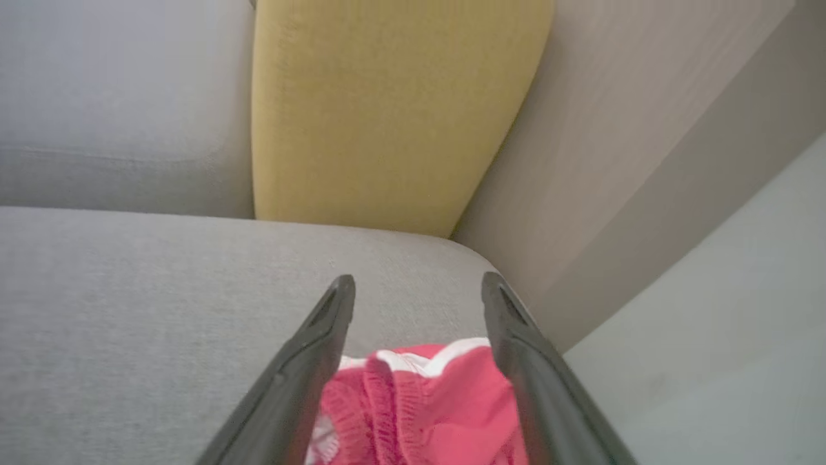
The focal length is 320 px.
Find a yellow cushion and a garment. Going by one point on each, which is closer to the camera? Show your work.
Yellow cushion: pixel (391, 78), depth ≈ 31.2 cm
Garment: pixel (417, 407), depth ≈ 16.7 cm
Depths: 16.7 < 31.2
Closer to the camera: garment
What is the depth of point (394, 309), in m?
0.28
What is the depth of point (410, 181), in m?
0.41
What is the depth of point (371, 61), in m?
0.30
